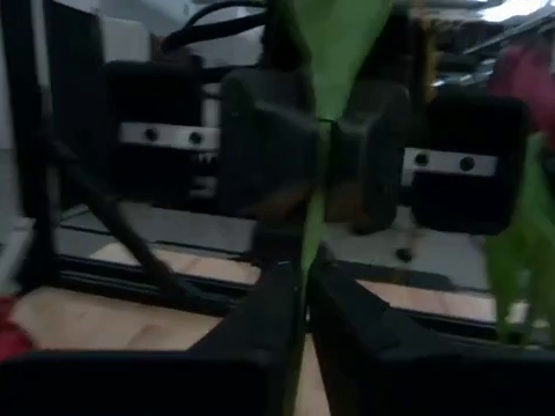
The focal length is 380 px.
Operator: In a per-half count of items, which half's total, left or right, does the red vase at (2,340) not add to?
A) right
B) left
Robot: A)
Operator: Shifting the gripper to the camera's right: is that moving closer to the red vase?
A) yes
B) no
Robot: B)
